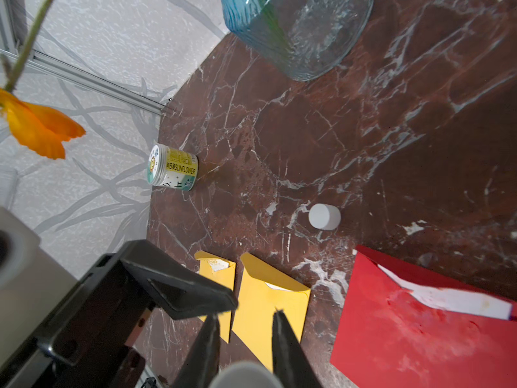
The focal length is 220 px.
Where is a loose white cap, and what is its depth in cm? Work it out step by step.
Position in the image: (324, 217)
Edges: (321, 229), (327, 204)
Size in the image = √((327 − 321)² + (229 − 204)²) = 26 px
Physical size ≈ 2.4 cm
Distance = focal length × physical size ÷ size in the image = 220 × 2.4 ÷ 26 = 20.3 cm
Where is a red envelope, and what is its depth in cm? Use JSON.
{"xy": [427, 329], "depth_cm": 15.7}
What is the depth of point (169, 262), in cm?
14.4
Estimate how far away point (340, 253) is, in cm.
21.8
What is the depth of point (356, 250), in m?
0.21
